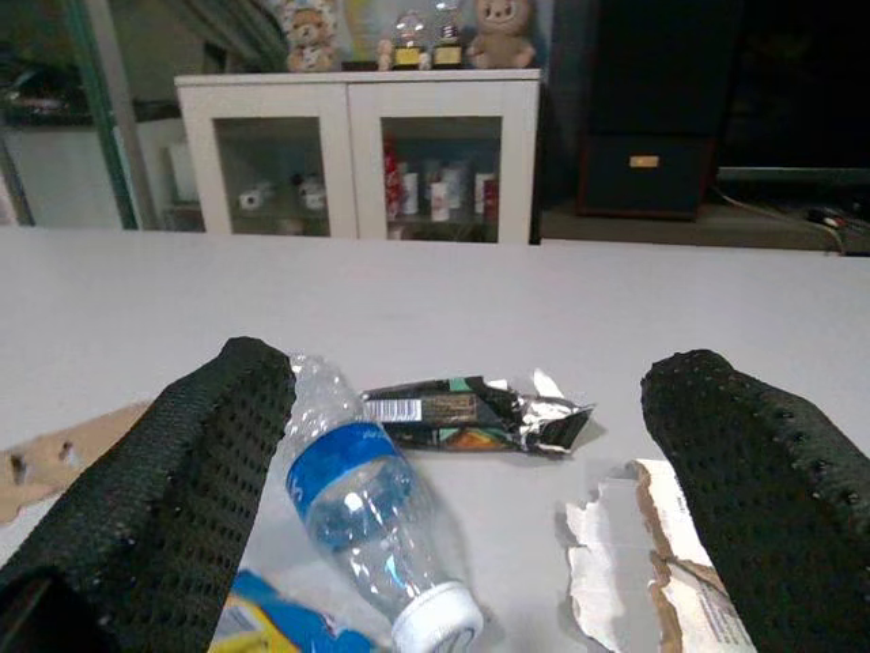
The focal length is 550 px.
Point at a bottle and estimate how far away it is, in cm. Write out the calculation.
Position in the image: (363, 506)
Opposite edges: (316, 546), (417, 475)
Size in the image = √((417 - 316)² + (546 - 475)²) = 123 px
True size ≈ 4.6 cm
Distance from the camera = focal length × true size / size in the image = 550 × 4.6 / 123 = 20.6 cm
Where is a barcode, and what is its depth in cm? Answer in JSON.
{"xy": [394, 411], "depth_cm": 28.0}
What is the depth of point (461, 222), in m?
1.09
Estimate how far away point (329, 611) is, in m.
0.21
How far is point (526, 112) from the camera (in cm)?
95.0
